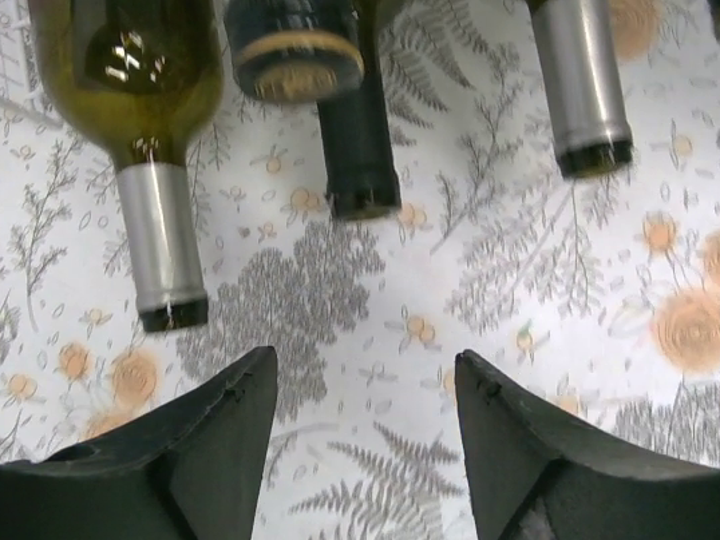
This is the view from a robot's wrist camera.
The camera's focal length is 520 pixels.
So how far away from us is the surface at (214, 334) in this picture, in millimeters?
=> approximately 298mm
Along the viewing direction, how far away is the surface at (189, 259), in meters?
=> approximately 0.219m
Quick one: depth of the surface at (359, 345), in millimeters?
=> approximately 287mm
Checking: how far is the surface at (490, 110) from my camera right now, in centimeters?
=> approximately 28.7cm
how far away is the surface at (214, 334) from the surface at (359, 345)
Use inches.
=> approximately 3.3in
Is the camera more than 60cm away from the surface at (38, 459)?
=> no
